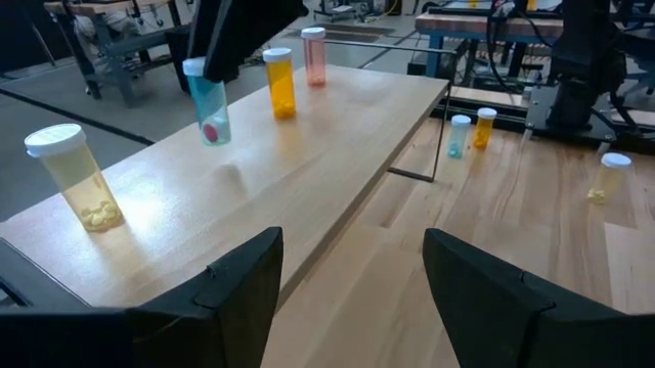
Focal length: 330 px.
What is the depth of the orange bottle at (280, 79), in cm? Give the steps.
Physical size ≈ 6.5 cm
Endpoints: (276, 48), (286, 118)
Apparent size = sqrt((286 - 276)^2 + (118 - 48)^2) = 71 px
Distance = focal length * physical size / apparent size = 330 * 6.5 / 71 = 30.2 cm
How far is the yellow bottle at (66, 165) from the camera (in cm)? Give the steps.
Physical size ≈ 6.5 cm
Endpoints: (48, 127), (97, 231)
Apparent size = sqrt((97 - 48)^2 + (231 - 127)^2) = 115 px
Distance = focal length * physical size / apparent size = 330 * 6.5 / 115 = 18.7 cm
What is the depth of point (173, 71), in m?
3.91
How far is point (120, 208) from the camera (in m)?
0.22
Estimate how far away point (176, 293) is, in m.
0.06
